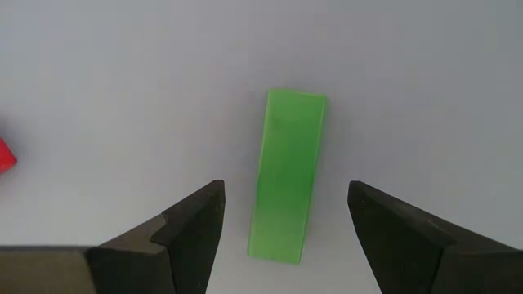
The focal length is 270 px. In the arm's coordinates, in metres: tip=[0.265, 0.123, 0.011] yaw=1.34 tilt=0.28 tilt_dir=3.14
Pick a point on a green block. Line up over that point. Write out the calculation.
Green block: pixel (295, 111)
Where the gripper would land: (288, 193)
Offset right in the image ≈ 0.003 m
Offset up in the image ≈ 0.035 m
Image right, in the arm's axes = (cos(yaw), sin(yaw)) = (cos(1.34), sin(1.34)) = (0.229, 0.973)
Image up, in the arm's axes = (-sin(yaw), cos(yaw)) = (-0.973, 0.229)
Move = offset right × image right + offset up × image up = 0.003 × (0.229, 0.973) + 0.035 × (-0.973, 0.229) = (-0.033, 0.011) m
Target = tip + move = (0.265, 0.123) + (-0.033, 0.011) = (0.232, 0.134) m
Length of the move = √((-0.033)² + 0.011²) = 0.035 m
Lined up already (within 0.02 m)? 0.035 ≥ 0.02, so no
